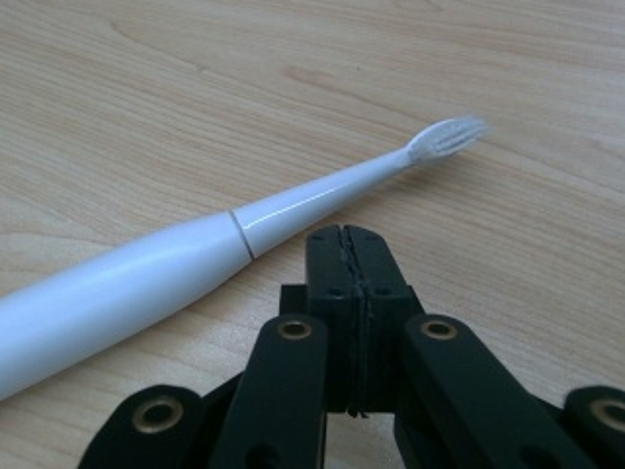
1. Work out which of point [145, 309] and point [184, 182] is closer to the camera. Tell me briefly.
Point [145, 309] sits closer.
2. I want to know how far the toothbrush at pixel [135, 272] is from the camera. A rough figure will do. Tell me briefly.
12 centimeters, roughly.
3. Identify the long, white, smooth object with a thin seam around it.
It is an electric toothbrush.
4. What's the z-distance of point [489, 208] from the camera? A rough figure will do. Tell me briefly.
That's 14 centimeters.
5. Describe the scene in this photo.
A white electric toothbrush lies diagonally on a light wood-grain surface, with its bristled head toward the upper right. A black gripper with closed jaws reaches in from the bottom of the view, in front of the toothbrush.
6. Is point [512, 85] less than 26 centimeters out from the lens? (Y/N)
Y
